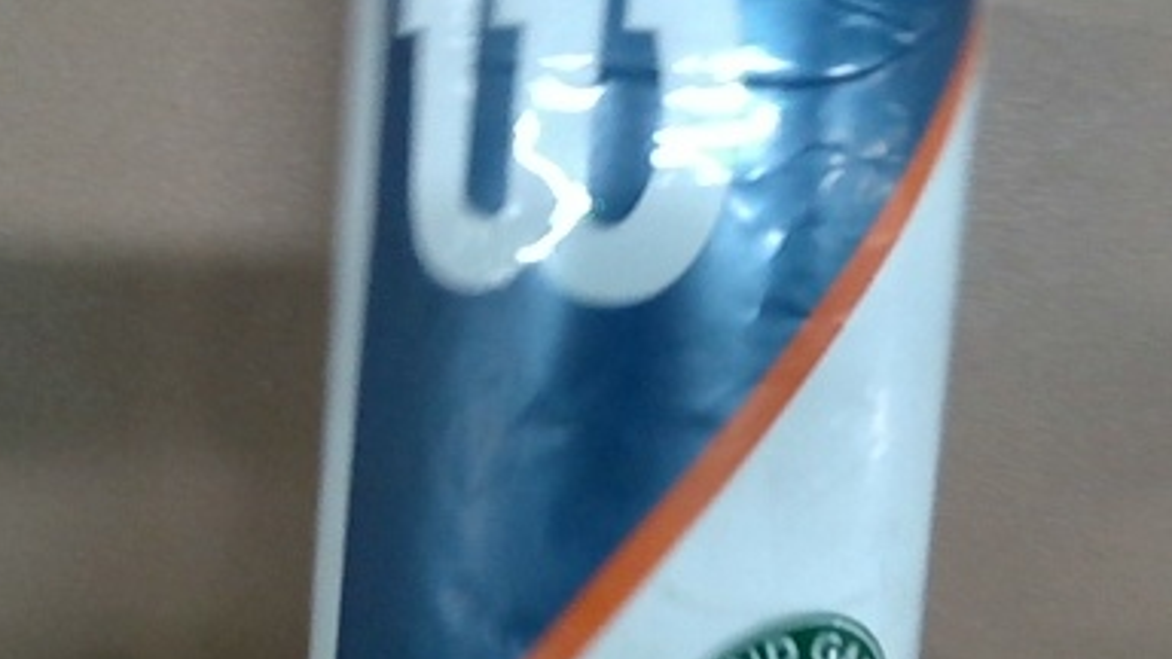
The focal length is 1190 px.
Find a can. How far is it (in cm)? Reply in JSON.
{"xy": [657, 126], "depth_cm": 10.8}
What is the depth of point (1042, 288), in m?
0.185
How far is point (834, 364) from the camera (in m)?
0.113
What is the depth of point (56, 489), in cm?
16.8
